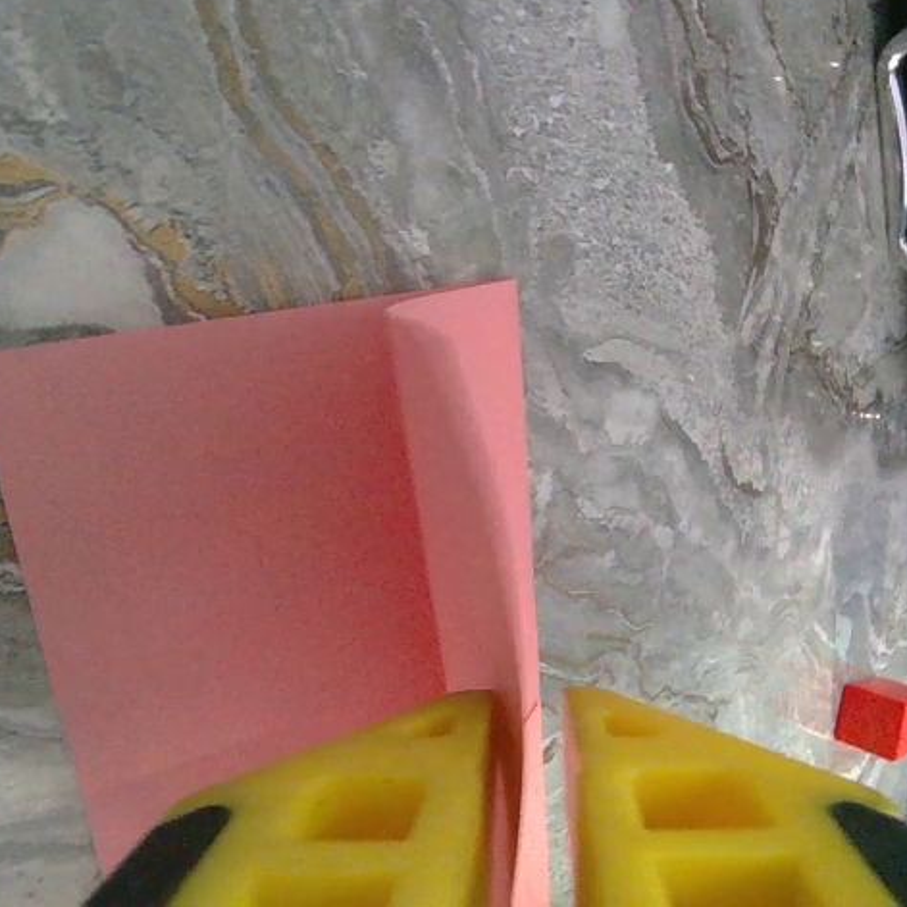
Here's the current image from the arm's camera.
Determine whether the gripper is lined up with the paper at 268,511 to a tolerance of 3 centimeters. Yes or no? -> no
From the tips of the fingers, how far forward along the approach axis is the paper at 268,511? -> About 0.032 meters along the axis.
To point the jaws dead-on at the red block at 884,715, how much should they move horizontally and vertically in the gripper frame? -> You'd move 0.178 meters to the right and 0.207 meters down.
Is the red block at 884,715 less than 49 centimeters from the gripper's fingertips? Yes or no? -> yes
